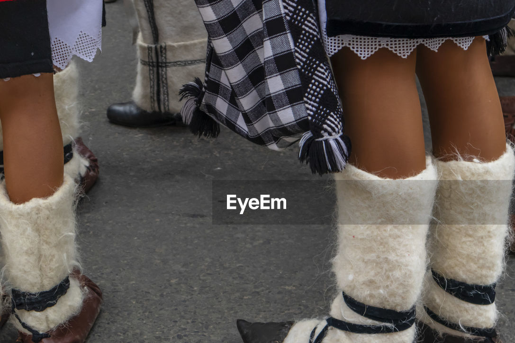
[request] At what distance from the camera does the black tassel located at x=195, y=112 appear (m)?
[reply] 1.54 meters
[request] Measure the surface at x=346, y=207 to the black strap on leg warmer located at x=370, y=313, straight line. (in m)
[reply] 0.15 meters
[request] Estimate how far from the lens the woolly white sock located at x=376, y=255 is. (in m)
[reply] 1.38 meters
